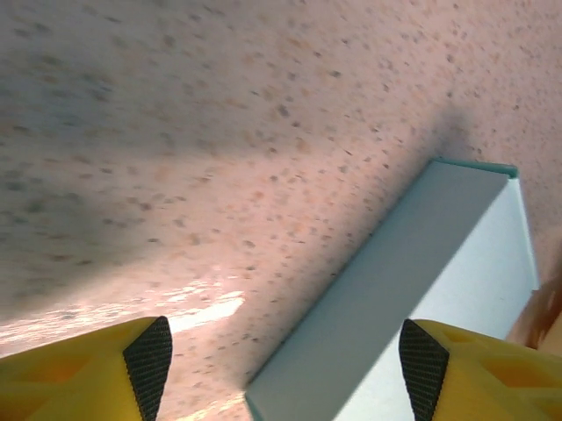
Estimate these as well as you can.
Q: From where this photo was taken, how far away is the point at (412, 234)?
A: around 0.160 m
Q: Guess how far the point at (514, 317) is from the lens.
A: around 0.202 m
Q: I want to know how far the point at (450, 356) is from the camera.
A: around 0.068 m
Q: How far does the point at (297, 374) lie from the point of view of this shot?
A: around 0.145 m
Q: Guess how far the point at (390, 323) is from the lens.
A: around 0.137 m
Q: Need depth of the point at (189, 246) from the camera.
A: around 0.120 m
